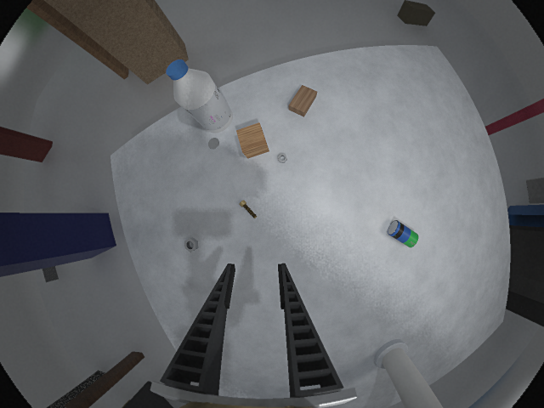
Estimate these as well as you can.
Q: Which is closer: the bottle near x=200, y=97, the point at x=374, y=101? Return JSON.
A: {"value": "bottle near x=200, y=97"}
Q: is the camera less than 16 centimeters away from the nut near x=284, y=155
Return JSON.
A: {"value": false}
Q: Estimate the camera's range to the bolt near x=247, y=208. Measure in centimeters. Return JSON.
A: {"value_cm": 36.2}
Q: At what distance from the camera does the point at x=280, y=338 appear in centimeters? Return JSON.
A: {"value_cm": 35.7}
Q: The point at x=153, y=83 vs the block near x=252, y=140, which is nearer the lens? Return JSON.
A: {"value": "block near x=252, y=140"}
Q: quick q: the coin near x=213, y=143 under 70 centimeters from the cam? Return JSON.
A: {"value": true}
